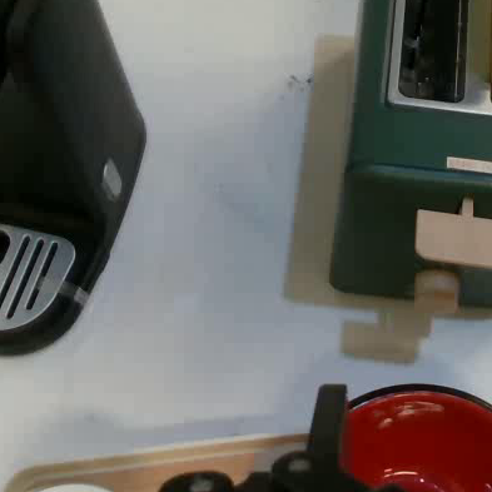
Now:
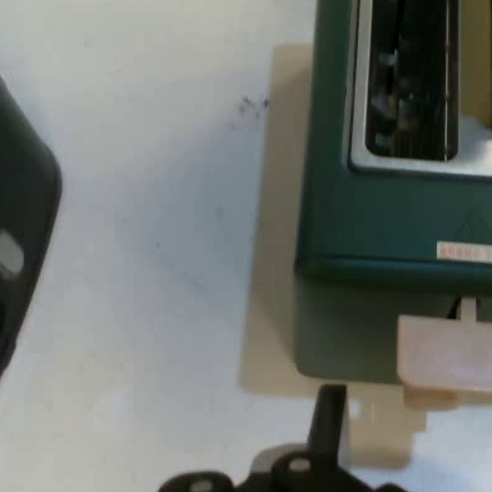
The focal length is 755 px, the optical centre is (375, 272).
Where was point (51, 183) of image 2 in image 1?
[139, 133]
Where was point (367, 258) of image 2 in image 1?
[397, 166]
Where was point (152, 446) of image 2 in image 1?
[215, 336]
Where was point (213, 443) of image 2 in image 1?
[262, 337]
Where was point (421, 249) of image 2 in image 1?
[436, 161]
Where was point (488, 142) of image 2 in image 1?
[487, 91]
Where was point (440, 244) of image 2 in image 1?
[449, 158]
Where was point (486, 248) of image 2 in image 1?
[482, 162]
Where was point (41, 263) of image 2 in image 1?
[130, 195]
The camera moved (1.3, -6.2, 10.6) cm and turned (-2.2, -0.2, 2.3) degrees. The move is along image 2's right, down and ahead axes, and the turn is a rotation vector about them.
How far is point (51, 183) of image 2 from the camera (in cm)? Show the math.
Match in image 1: (139, 133)
Lens distortion: small
With the camera's turn undone = (139, 133) rotated by (2.2, 0.2, -2.3) degrees = (134, 113)
Disparity in x = 134 - 51 = 83 px
Pixels from centre = 134 - 375 = -241 px
Depth = (focal length * move right - pixels from centre * move ahead) / disparity = (755 * 1.3 - (-241) * 10.6) / 83 = (981.5 - (-2554.6)) / 83 = 3536.1 / 83 = 42.6 cm
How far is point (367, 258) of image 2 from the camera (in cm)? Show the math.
Match in image 1: (397, 166)
Lens distortion: small
With the camera's turn undone = (397, 166) rotated by (2.2, 0.2, -2.3) degrees = (395, 135)
Disparity in y = 135 - 258 = -123 px
Pixels from centre = 135 - 272 = -137 px
Depth = (focal length * move down - pixels from centre * move ahead) / disparity = (755 * (-6.2) - (-137) * 10.6) / (-123) = (-4681 - (-1452.2)) / (-123) = -3228.8 / (-123) = 26.3 cm
